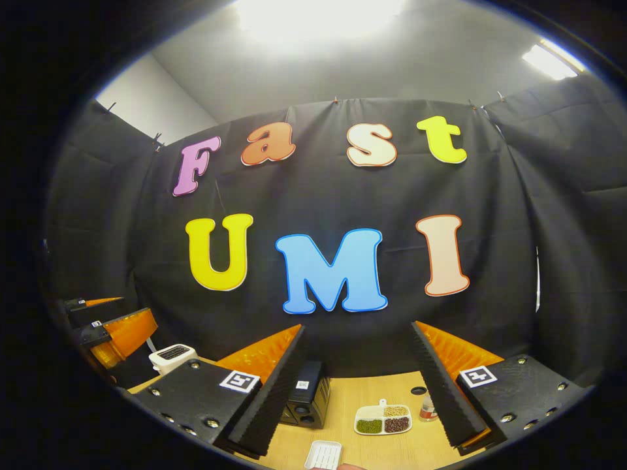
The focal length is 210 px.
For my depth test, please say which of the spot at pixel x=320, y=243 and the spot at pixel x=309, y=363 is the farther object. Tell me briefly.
Probably the spot at pixel x=320, y=243.
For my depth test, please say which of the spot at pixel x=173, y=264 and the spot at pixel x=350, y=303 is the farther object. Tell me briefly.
Probably the spot at pixel x=173, y=264.
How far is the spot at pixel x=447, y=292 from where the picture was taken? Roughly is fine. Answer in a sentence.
I'd estimate 552 mm.
